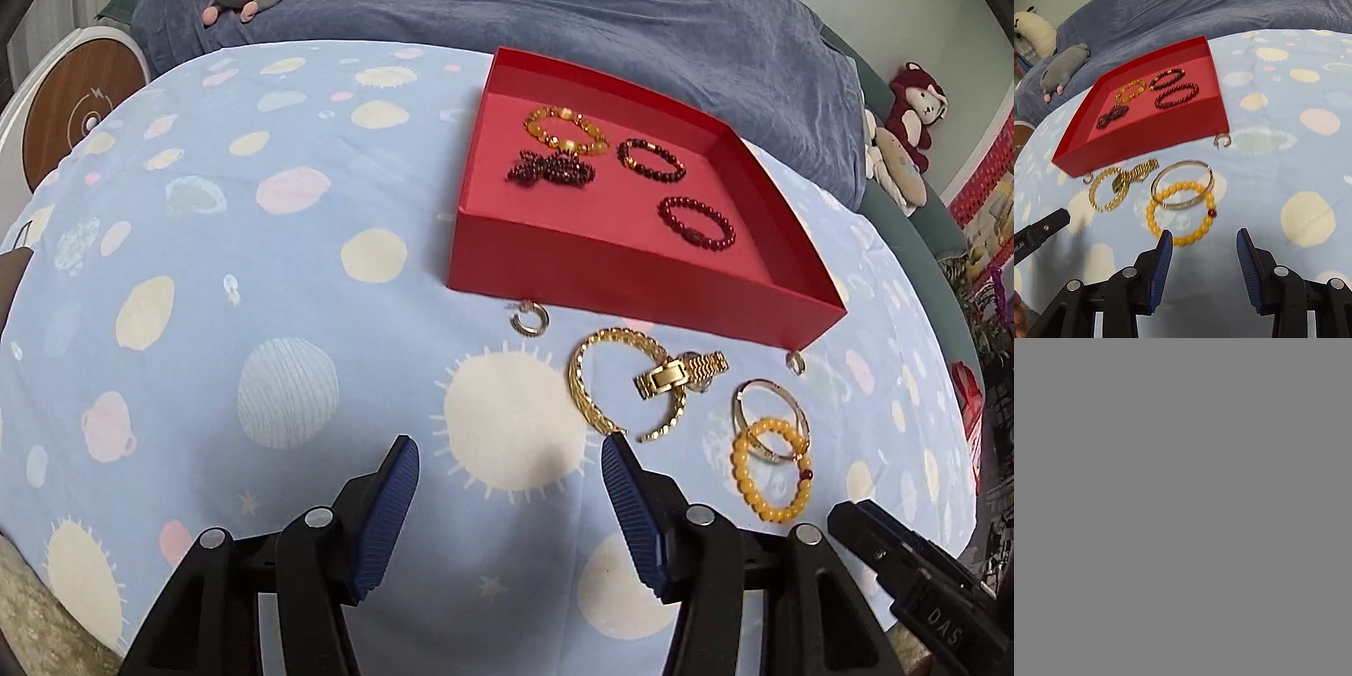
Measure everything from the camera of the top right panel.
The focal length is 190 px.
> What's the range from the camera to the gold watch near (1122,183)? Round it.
22 centimeters
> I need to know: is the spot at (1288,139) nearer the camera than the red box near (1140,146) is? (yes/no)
Yes
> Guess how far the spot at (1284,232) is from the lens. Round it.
13 centimeters
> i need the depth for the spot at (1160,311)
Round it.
12 centimeters
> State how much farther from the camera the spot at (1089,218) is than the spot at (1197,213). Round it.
5 centimeters
